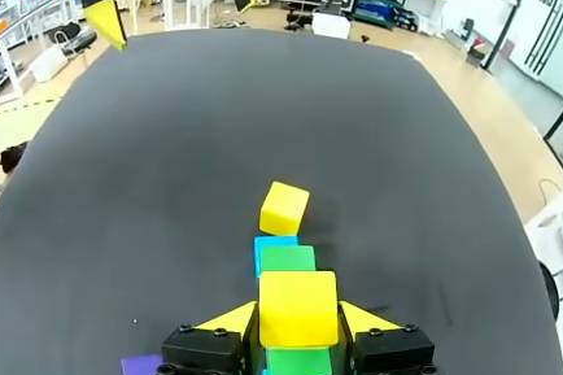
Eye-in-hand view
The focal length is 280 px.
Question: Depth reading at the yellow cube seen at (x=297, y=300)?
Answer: About 100mm

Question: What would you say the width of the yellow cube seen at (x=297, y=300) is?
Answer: About 29mm

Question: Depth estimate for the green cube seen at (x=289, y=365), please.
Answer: About 116mm

